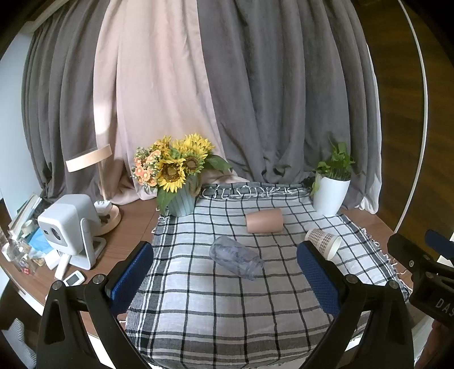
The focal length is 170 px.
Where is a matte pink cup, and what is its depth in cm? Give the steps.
Position in the image: (264, 220)
Edge pixels: (246, 224), (283, 219)
Size in the image = sqrt((283 - 246)**2 + (224 - 219)**2) = 37 px
Physical size ~ 11.2 cm
Depth = focal length * physical size / size in the image = 170 * 11.2 / 37 = 51.5 cm
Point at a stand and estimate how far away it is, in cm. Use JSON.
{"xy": [88, 245], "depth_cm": 35.1}
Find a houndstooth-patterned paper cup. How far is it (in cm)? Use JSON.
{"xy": [323, 242], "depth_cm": 39.6}
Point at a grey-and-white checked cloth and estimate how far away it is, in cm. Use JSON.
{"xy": [227, 317], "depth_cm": 28.6}
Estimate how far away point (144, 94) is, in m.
0.505
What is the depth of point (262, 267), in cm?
39.6
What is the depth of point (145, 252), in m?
0.096
